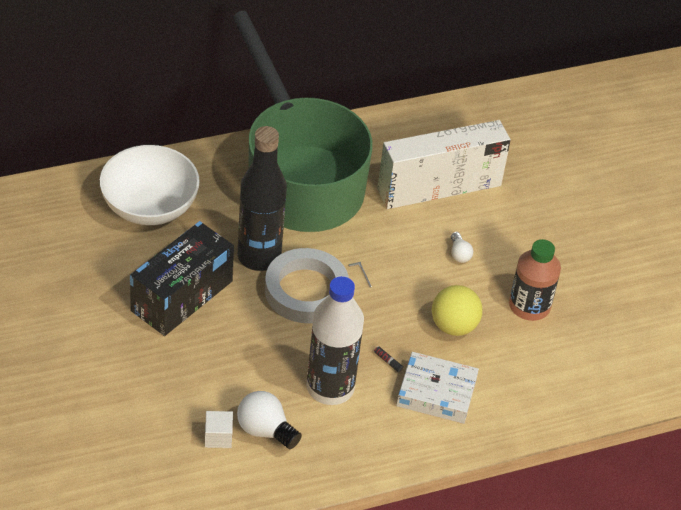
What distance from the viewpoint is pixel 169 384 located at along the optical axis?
2303mm

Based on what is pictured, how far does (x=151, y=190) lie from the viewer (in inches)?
99.05

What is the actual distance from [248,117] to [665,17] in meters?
0.733

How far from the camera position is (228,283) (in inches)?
95.17

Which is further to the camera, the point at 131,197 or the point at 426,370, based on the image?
the point at 131,197

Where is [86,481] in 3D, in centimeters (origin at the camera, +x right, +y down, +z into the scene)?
(-30.8, 27.5, 219.8)

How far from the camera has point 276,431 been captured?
2.225 metres

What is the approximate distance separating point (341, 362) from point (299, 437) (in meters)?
0.106

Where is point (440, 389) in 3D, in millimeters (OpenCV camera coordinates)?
(127, 172, 2298)

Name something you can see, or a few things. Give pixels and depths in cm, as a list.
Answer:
- box (438,387): 230.0 cm
- cube (218,429): 222.3 cm

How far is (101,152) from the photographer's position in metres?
2.821

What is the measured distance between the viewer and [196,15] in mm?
2675

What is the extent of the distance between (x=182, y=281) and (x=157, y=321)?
67 millimetres

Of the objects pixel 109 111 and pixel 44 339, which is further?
pixel 109 111

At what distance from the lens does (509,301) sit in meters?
2.431

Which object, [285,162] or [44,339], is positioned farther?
[285,162]

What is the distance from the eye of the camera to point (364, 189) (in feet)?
8.248

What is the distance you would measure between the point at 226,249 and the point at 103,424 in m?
0.284
